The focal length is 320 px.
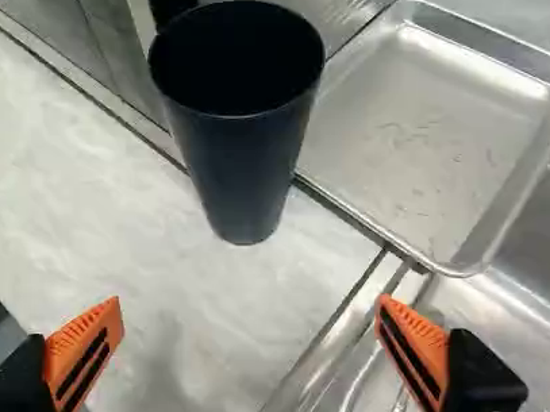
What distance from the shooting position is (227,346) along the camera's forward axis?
0.24 metres

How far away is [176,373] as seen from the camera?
23.3cm

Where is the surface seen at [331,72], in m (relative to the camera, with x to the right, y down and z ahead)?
(0.060, -0.144, 0.370)

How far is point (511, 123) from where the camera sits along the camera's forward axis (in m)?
0.37

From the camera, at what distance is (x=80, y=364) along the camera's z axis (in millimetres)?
124

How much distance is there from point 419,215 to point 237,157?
20.3 cm

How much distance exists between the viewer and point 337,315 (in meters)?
0.26

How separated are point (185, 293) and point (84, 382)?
0.14 meters

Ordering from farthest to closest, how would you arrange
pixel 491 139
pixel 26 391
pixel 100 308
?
pixel 491 139, pixel 100 308, pixel 26 391

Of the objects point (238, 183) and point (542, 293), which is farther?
point (542, 293)

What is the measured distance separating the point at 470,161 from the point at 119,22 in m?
0.33

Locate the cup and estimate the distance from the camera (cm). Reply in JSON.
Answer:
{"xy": [239, 150], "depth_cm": 16.0}

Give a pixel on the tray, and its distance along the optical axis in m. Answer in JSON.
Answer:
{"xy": [431, 145], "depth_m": 0.347}

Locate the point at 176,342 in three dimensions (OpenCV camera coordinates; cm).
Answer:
(-8.0, 11.1, 24.4)

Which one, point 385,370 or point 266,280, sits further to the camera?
point 385,370

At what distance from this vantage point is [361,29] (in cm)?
39.5

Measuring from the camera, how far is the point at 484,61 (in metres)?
0.41

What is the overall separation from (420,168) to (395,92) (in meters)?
0.10

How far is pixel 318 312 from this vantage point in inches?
10.19
